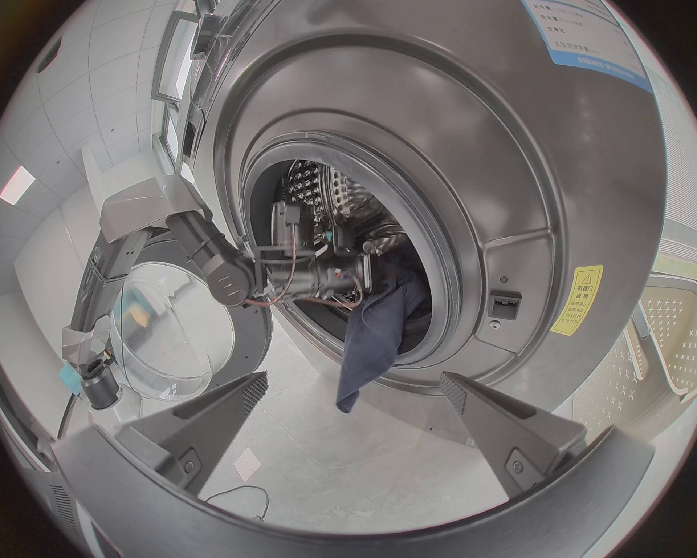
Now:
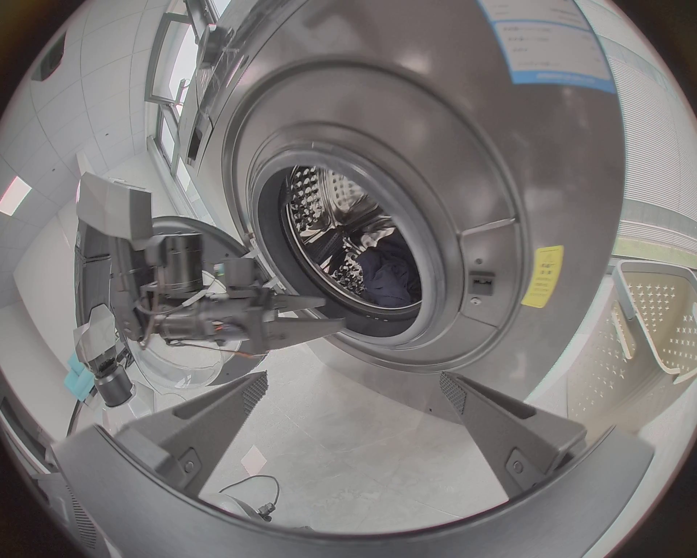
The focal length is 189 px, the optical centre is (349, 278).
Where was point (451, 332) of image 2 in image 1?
[461, 356]
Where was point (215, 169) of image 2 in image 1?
[207, 165]
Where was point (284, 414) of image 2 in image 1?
[276, 424]
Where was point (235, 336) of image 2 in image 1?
moved
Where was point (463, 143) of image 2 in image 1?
[495, 130]
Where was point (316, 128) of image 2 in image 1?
[312, 115]
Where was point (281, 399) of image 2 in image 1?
[274, 408]
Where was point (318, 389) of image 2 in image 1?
[313, 400]
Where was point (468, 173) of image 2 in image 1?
[499, 169]
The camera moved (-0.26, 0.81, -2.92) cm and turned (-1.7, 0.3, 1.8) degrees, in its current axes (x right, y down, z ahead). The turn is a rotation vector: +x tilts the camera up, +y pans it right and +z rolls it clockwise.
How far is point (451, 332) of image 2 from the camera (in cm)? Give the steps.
Same point in image 1: (461, 356)
Lens distortion: too large to triangulate
Depth by eye ~ 20.0 cm
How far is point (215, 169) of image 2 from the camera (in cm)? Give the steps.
Same point in image 1: (207, 165)
Lens distortion: too large to triangulate
Depth by eye ~ 25.9 cm
